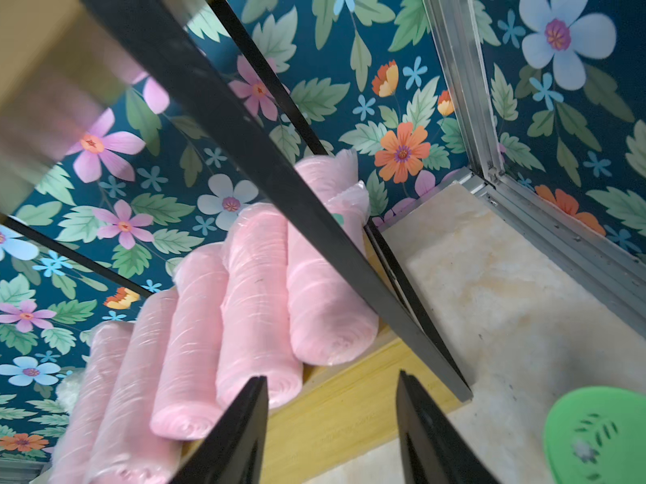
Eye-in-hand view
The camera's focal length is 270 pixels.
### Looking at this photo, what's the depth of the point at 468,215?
37.0cm

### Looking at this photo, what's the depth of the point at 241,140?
7.2cm

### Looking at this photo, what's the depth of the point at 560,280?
27.0cm

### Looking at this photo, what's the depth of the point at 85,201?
35.4cm

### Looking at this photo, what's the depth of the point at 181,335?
18.6cm

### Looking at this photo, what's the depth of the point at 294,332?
14.3cm

